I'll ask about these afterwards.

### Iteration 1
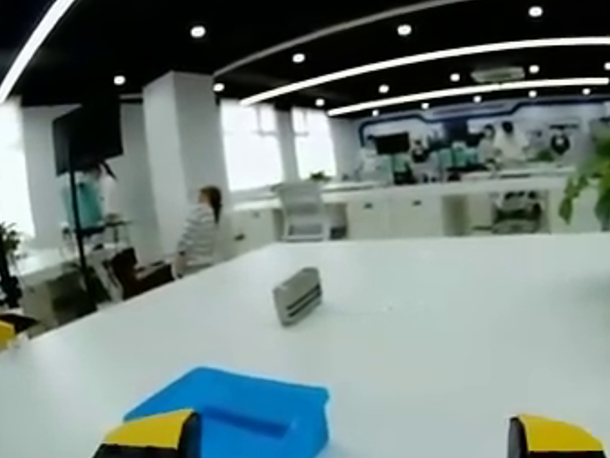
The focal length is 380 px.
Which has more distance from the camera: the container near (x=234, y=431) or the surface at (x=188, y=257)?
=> surface at (x=188, y=257)
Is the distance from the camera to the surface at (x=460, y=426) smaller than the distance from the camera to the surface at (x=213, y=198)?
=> yes

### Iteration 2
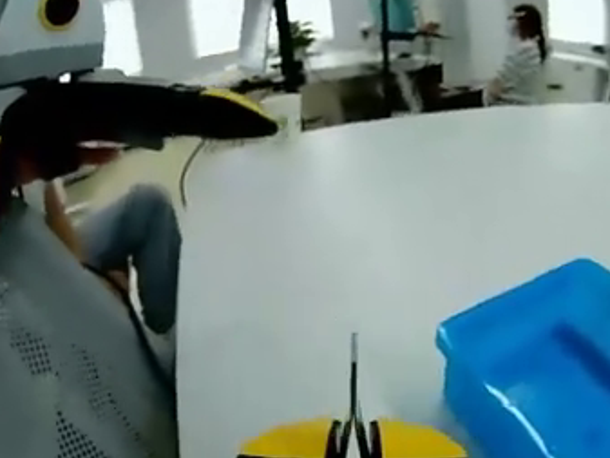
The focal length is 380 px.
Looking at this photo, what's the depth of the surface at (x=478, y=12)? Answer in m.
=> 3.41
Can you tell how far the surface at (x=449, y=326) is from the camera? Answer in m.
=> 0.17

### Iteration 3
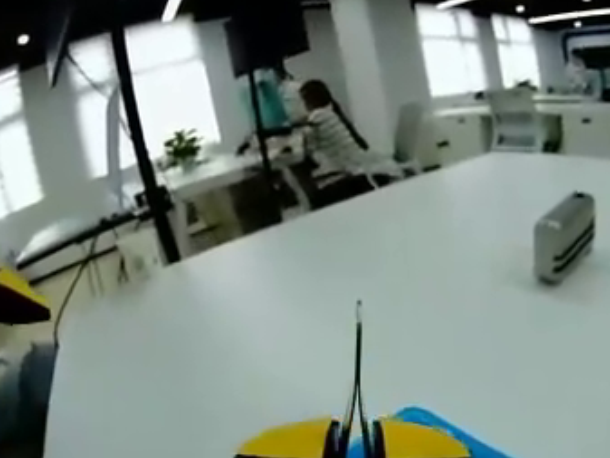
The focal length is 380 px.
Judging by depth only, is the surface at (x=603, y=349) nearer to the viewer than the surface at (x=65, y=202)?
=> yes
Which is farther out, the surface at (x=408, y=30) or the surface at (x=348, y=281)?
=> surface at (x=408, y=30)
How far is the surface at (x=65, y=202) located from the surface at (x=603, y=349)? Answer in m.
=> 4.60
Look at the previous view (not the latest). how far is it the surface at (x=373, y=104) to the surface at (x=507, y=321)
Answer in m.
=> 2.71
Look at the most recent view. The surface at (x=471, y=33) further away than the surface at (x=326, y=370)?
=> yes
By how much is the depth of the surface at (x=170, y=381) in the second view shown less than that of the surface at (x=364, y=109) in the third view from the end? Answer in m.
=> 5.03
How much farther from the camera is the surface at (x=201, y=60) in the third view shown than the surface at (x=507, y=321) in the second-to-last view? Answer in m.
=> 4.01
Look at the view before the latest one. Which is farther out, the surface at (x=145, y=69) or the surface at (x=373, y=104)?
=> surface at (x=145, y=69)
